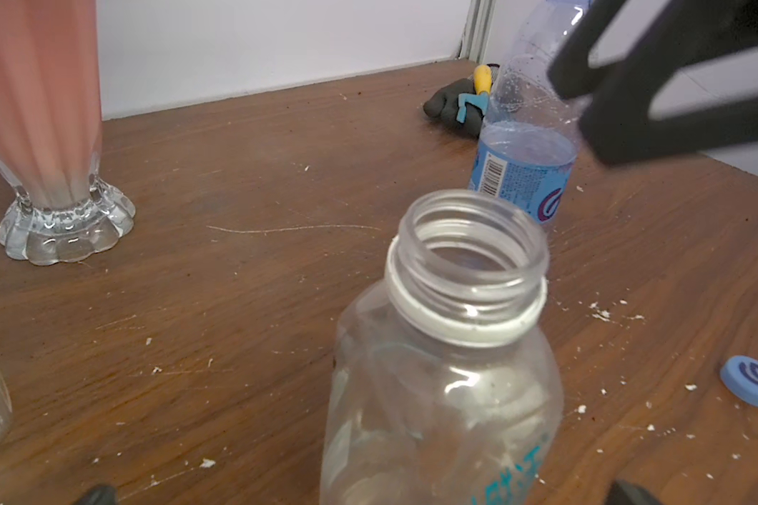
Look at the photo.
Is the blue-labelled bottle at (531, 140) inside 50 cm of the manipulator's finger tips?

Yes.

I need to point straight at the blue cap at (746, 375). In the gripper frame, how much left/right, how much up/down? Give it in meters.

0.248 m right, 0.127 m down.

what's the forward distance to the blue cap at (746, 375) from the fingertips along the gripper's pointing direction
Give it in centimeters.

Approx. 16.8 cm.

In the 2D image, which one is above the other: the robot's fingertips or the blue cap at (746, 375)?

The blue cap at (746, 375).

